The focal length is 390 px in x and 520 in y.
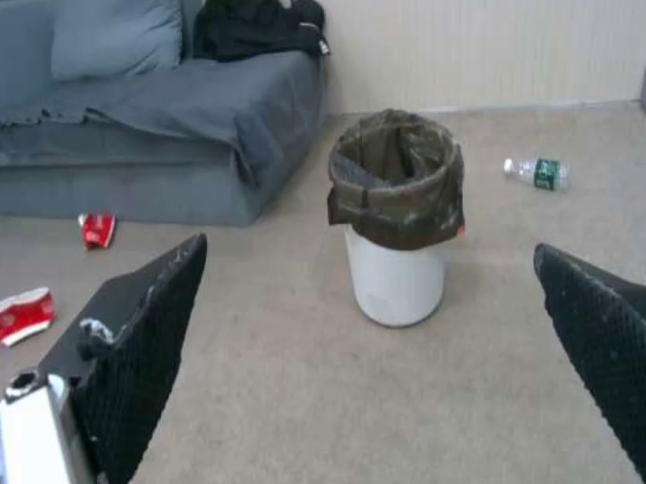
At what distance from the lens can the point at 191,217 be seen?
49.71 inches

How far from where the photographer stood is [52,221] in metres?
1.466

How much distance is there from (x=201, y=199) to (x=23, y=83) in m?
1.049

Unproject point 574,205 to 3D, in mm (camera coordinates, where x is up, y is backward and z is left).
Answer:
(70, -983, -643)

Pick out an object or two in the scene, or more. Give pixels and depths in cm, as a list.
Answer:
- trash bin (394, 282): 74.8 cm

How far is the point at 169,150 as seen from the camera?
1150 millimetres

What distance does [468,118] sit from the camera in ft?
4.909

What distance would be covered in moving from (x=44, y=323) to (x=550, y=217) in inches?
51.26

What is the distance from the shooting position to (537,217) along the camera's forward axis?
97.2 centimetres

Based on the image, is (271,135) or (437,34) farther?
(437,34)

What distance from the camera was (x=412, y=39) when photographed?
61.32 inches

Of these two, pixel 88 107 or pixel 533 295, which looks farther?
pixel 88 107

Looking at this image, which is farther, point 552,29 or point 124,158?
point 552,29

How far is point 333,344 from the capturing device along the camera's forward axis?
2.591 feet

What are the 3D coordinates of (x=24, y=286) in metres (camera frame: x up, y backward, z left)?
(-0.101, -1.162, 0.898)

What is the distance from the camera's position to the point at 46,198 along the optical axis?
4.777ft

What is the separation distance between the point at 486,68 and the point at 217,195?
3.588 ft

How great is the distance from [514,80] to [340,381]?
4.089 ft
